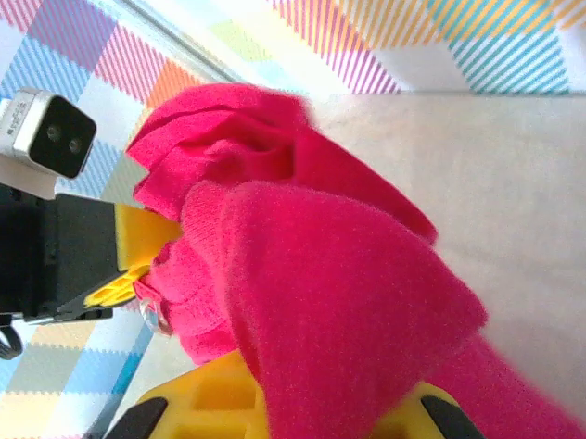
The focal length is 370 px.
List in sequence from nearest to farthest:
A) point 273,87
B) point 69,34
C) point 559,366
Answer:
point 559,366, point 69,34, point 273,87

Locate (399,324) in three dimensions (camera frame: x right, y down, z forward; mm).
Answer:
(20, 20, 68)

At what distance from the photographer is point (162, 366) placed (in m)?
0.586

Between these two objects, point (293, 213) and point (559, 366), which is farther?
point (559, 366)

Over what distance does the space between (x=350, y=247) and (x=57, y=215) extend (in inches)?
6.62

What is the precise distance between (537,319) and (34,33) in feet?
2.195

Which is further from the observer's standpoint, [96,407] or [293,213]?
[96,407]

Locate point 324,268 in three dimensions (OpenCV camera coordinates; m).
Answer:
(0.006, 0.010, 0.074)

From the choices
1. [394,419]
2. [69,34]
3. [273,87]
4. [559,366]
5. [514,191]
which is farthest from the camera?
[273,87]

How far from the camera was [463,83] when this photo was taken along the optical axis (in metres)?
0.380

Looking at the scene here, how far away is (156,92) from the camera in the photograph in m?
0.607

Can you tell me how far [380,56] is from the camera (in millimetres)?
400

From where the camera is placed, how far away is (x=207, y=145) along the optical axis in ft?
0.457

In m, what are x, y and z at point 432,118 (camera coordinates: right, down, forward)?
(0.155, -0.113, 0.405)

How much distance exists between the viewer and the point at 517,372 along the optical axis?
275 mm

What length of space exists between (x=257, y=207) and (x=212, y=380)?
0.039m

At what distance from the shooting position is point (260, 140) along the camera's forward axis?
0.436 feet

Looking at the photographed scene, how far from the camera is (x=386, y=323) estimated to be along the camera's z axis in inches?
2.66

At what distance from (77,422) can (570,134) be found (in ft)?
2.831

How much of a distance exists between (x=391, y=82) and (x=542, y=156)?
0.636 feet

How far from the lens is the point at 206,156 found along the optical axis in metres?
0.135

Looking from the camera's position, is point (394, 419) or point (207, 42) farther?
point (207, 42)

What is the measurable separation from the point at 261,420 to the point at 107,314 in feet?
0.672
